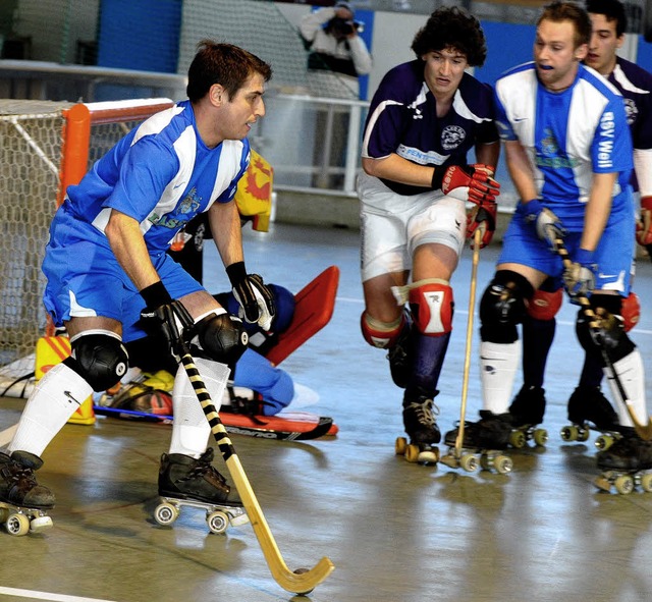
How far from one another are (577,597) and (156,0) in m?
22.0

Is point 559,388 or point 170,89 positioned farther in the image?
point 170,89

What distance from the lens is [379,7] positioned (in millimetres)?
30078

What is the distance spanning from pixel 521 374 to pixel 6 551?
617 cm

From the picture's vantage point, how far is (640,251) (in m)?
24.0

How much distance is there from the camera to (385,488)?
8547 mm

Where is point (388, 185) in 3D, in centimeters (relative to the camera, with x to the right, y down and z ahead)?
(24, -44, 992)

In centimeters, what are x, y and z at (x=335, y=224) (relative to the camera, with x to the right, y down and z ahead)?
(10, -76, 2584)

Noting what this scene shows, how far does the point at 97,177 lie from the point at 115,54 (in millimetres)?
20953

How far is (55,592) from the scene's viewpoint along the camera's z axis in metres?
6.14

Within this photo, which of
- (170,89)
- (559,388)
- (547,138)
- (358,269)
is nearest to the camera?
(547,138)

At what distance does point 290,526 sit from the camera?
7.55 meters

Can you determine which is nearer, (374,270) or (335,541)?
(335,541)

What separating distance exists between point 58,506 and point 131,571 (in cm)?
109

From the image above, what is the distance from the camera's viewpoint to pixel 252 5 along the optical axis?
27.2m

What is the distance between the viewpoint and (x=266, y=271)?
59.3ft

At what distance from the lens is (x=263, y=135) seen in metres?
25.6

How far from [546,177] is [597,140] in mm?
493

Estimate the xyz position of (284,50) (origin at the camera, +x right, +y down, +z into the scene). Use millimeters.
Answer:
(-426, -2590, 26719)

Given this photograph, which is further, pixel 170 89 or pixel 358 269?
pixel 170 89

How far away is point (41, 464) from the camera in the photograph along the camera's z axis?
712 centimetres

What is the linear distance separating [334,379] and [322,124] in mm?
13694

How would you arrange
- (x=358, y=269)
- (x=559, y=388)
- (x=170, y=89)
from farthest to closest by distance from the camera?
(x=170, y=89) → (x=358, y=269) → (x=559, y=388)
